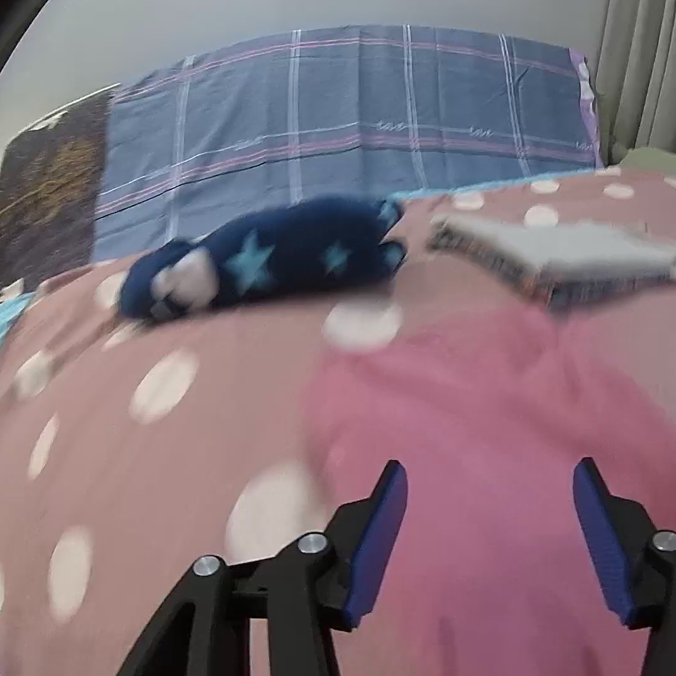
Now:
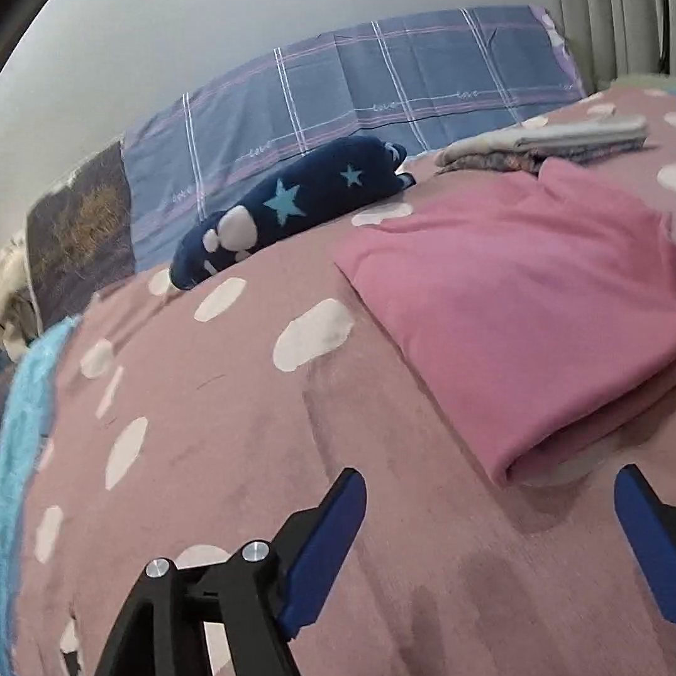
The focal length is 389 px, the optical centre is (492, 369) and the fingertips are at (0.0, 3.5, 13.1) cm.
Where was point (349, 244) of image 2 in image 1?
[320, 392]
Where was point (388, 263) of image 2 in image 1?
[360, 456]
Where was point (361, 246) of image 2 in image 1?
[333, 407]
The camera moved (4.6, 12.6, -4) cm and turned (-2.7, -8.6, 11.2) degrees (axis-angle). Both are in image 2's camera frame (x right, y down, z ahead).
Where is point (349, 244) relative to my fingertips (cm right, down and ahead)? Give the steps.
Match in image 1: (320, 392)
Lens distortion: too large to triangulate
Depth ≈ 31.6 cm
Right of the camera ≈ -12.6 cm
Down from the camera ≈ -11.1 cm
Offset = (right, down, depth) − fingertips = (-12.6, -11.1, 31.6) − (0.0, 3.5, 13.1) = (-12.6, -14.6, 18.5) cm
If I closed now, would that point be between the fingertips? no
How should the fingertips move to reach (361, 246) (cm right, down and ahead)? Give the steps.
Match in image 1: (333, 407)
Lens distortion: too large to triangulate
Depth ≈ 30.1 cm
Right of the camera ≈ -11.0 cm
Down from the camera ≈ -10.4 cm
Offset = (right, down, depth) − fingertips = (-11.0, -10.4, 30.1) − (0.0, 3.5, 13.1) = (-11.0, -13.9, 17.0) cm
If I closed now, would that point be between the fingertips? no
